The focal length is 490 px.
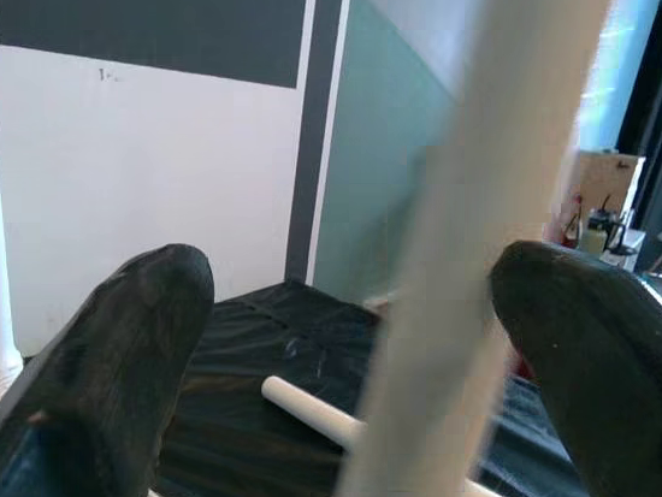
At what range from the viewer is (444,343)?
10.4cm

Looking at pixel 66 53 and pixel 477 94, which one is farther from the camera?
pixel 66 53

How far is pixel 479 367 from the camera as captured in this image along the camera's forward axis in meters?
0.105

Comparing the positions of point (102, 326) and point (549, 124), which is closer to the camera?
point (102, 326)

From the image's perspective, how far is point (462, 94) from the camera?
4.03 inches

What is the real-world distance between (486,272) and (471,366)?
0.020 m

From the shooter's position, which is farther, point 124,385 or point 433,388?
point 433,388

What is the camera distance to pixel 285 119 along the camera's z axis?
0.857 meters

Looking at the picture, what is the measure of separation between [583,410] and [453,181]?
5.0 cm

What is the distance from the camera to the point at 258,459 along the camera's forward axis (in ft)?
1.535

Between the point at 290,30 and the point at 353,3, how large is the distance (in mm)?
275

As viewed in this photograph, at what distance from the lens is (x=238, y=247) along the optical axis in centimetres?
82.0

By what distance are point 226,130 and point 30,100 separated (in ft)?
0.976

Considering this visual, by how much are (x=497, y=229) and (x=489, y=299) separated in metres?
0.015

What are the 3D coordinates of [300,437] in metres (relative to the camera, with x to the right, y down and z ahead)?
(-0.032, 0.197, 0.511)

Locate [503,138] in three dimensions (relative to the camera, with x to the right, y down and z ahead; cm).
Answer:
(3.4, -2.2, 9.8)

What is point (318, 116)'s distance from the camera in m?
0.910

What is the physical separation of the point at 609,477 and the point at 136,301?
71mm

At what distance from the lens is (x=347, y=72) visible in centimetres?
104.6

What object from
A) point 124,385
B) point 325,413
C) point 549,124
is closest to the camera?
point 124,385

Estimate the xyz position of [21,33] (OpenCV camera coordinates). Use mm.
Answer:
(-324, -225, 491)

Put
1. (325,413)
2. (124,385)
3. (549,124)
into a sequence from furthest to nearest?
(325,413)
(549,124)
(124,385)

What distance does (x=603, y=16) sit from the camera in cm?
9.3
